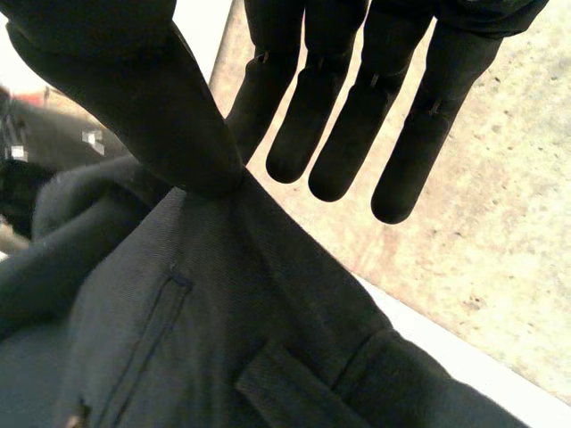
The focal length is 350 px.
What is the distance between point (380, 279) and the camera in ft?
2.293

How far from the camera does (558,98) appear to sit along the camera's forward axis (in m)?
0.525

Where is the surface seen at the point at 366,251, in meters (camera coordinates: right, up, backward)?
(0.170, -0.081, -0.714)

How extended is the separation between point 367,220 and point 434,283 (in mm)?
171

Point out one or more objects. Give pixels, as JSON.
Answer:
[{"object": "waistband", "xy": [224, 232]}]

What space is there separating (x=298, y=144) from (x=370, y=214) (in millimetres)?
593

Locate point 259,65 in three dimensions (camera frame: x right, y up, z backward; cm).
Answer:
(-0.9, 5.6, -13.6)

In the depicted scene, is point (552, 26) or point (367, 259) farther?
point (367, 259)

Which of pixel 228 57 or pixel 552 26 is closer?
pixel 552 26

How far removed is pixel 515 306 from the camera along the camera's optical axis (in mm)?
571

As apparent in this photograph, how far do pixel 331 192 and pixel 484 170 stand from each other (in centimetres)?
55.5

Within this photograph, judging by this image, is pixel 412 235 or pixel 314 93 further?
pixel 412 235

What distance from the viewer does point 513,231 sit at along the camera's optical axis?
56.7cm

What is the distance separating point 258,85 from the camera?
0.445 ft

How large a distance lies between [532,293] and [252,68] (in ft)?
2.028

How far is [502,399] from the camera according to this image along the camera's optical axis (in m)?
0.486

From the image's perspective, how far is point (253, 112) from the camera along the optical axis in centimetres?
13.6

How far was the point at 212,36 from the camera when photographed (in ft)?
2.879
